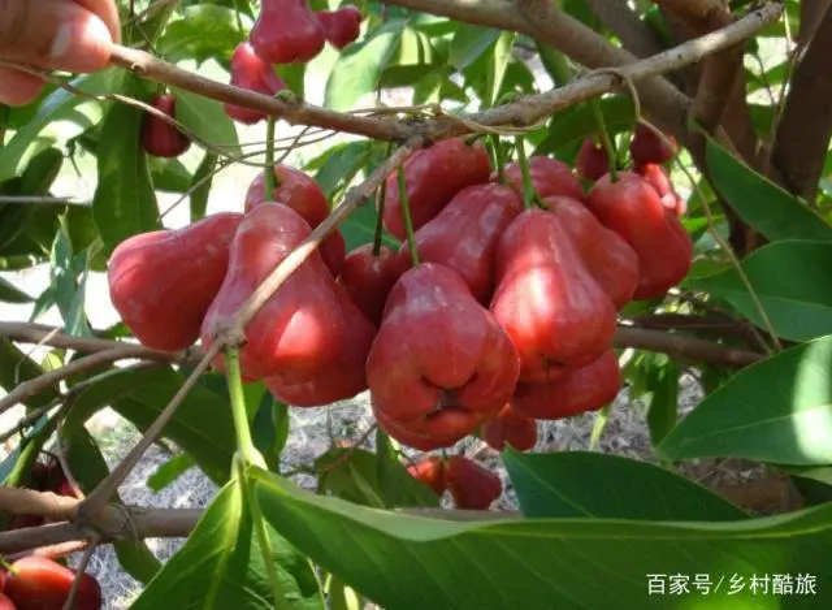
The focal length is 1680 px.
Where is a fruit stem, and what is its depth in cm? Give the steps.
Position in the image: (241, 410)
Opposite edges: (229, 347), (251, 463)
Apparent size = √((251 - 229)² + (463 - 347)²) = 118 px
Physical size ≈ 3.3 cm
Distance = focal length × physical size / apparent size = 1680 × 3.3 / 118 = 47.0 cm
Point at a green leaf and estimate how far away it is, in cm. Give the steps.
Position in the image: (609, 488)
Opposite edges: (510, 475), (744, 514)
Apparent size = √((744 - 510)² + (514 - 475)²) = 237 px
Physical size ≈ 8.3 cm
Distance = focal length × physical size / apparent size = 1680 × 8.3 / 237 = 58.8 cm
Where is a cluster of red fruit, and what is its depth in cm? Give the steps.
Position in the image: (429, 315)
Opposite edges: (113, 303), (683, 276)
Apparent size = √((683 - 113)² + (303 - 276)²) = 571 px
Physical size ≈ 19.5 cm
Distance = focal length × physical size / apparent size = 1680 × 19.5 / 571 = 57.4 cm
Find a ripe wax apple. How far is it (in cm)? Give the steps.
Position in the image: (293, 316)
Opposite edges: (246, 215), (334, 399)
Apparent size = √((334 - 246)² + (399 - 215)²) = 204 px
Physical size ≈ 6.5 cm
Distance = focal length × physical size / apparent size = 1680 × 6.5 / 204 = 53.5 cm
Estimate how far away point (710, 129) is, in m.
0.77
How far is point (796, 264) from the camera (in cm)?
67.0
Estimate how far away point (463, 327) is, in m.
0.54
